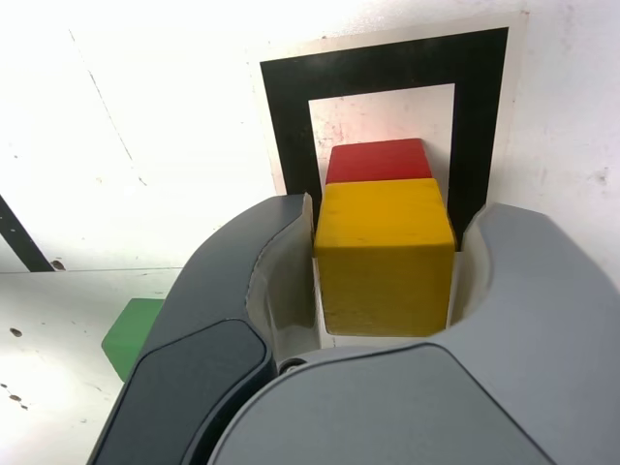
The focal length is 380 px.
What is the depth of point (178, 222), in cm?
21.4
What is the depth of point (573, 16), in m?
0.14
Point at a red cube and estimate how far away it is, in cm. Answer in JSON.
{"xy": [378, 161], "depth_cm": 15.5}
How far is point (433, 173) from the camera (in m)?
0.18
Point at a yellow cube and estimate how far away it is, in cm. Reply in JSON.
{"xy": [385, 256], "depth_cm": 10.9}
